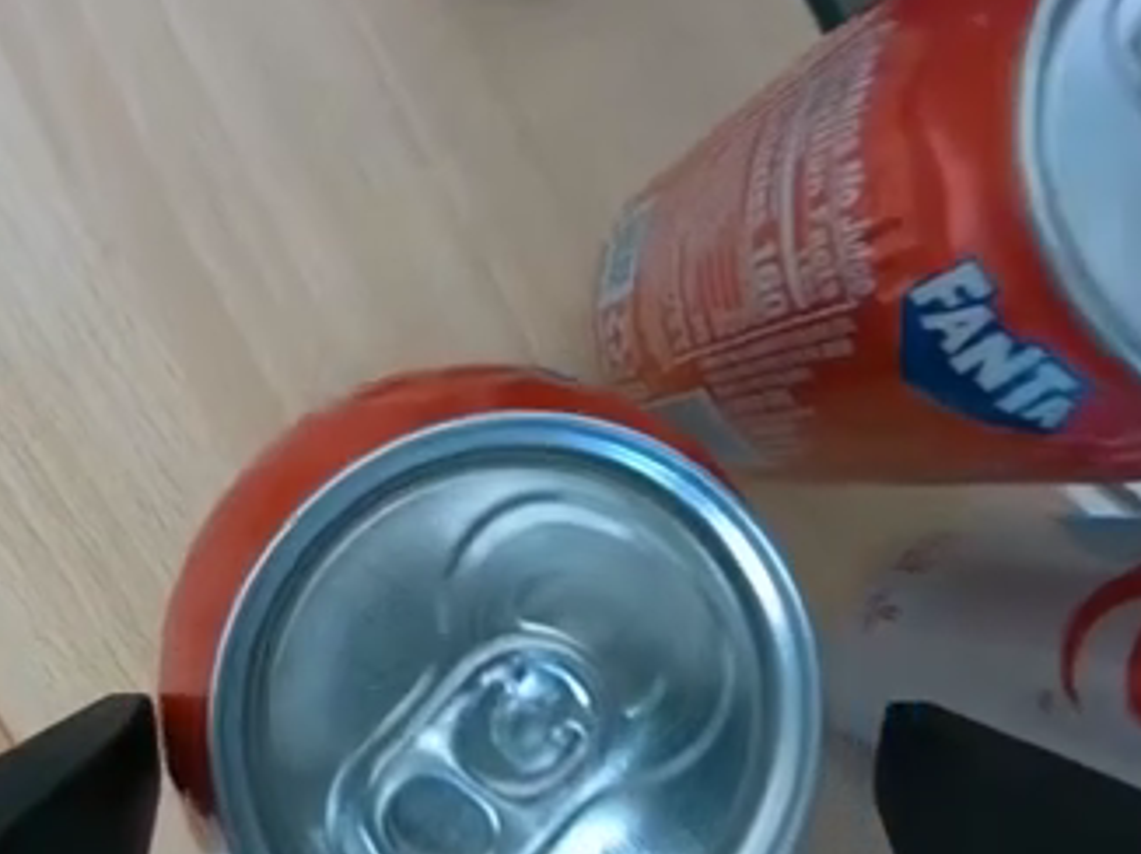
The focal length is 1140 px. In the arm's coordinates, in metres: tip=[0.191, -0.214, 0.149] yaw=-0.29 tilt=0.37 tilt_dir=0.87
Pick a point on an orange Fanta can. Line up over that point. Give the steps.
Orange Fanta can: pixel (495, 733)
Where the gripper would land: (524, 748)
Offset right in the picture ≈ -0.004 m
Offset up in the picture ≈ 0.003 m
Picture right, in the arm's axes = (cos(yaw), sin(yaw)) = (cos(-0.29), sin(-0.29)) = (0.958, -0.286)
Picture up, in the arm's axes = (-sin(yaw), cos(yaw)) = (0.286, 0.958)
Move = offset right × picture right + offset up × picture up = -0.004 × (0.958, -0.286) + 0.003 × (0.286, 0.958) = (-0.003, 0.004) m
New position = tip + move = (0.191, -0.214) + (-0.003, 0.004) = (0.188, -0.210) m
Length of the move = √((-0.003)² + 0.004²) = 0.005 m
Already lined up (within 0.02 m)? 0.005 < 0.02, so yes
